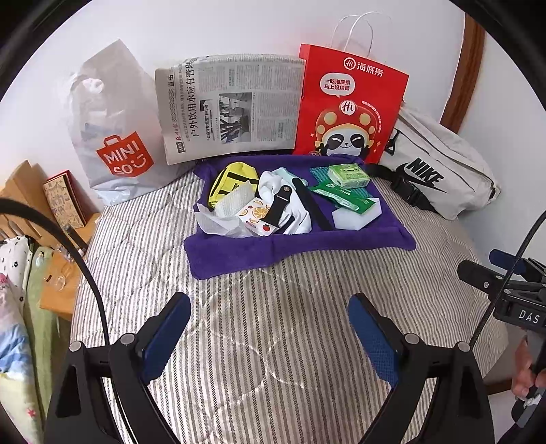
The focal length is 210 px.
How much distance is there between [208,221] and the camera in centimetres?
29.0

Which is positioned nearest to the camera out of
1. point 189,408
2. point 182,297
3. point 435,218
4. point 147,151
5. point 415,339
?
point 415,339

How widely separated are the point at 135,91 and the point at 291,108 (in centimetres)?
28.5

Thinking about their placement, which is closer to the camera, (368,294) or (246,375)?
(246,375)

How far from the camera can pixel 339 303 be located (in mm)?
277

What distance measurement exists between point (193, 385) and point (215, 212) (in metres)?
0.256

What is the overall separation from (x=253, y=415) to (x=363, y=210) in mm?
325

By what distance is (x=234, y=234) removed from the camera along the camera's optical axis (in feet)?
0.948

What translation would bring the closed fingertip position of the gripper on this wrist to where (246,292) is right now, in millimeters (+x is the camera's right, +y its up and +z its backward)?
(-32, -42, -151)

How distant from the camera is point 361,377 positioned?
21.0 centimetres

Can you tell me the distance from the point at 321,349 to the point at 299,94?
42.7 cm

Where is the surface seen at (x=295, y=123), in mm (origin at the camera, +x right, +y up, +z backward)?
(51, 229, -378)

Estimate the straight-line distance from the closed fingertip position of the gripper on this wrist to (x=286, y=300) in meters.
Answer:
0.158

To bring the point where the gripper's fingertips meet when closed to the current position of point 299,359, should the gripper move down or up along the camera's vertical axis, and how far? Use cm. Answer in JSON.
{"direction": "down", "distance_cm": 11.8}

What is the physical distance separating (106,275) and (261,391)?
302 millimetres

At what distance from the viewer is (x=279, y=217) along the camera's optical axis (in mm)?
327

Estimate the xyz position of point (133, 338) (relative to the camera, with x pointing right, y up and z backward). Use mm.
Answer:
(-56, -42, -66)

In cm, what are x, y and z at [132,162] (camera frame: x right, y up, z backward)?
(-23.9, 12.9, -29.1)

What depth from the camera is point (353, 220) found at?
320 mm

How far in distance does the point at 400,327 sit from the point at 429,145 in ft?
1.359

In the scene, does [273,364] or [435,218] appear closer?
[273,364]

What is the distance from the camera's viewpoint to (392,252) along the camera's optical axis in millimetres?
331

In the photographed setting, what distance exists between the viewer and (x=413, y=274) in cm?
30.9

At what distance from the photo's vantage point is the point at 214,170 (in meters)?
0.380

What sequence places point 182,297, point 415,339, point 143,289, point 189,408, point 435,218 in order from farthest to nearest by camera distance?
1. point 435,218
2. point 143,289
3. point 189,408
4. point 182,297
5. point 415,339

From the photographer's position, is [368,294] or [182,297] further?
[368,294]

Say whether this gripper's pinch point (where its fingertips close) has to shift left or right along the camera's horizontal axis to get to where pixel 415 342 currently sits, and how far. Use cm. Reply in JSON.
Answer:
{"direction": "right", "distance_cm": 6.1}
